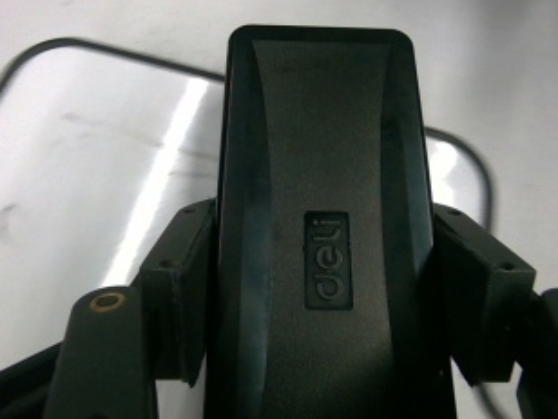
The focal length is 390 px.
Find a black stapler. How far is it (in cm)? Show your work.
Location: (319, 233)
Opposite edges: (218, 224), (432, 224)
Size in pixels = 432 - 218 = 214 px
Real size ≈ 4.3 cm
Distance = focal length × real size / size in pixels = 390 × 4.3 / 214 = 7.8 cm
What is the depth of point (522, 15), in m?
0.150
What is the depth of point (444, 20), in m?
0.148
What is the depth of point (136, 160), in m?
0.120
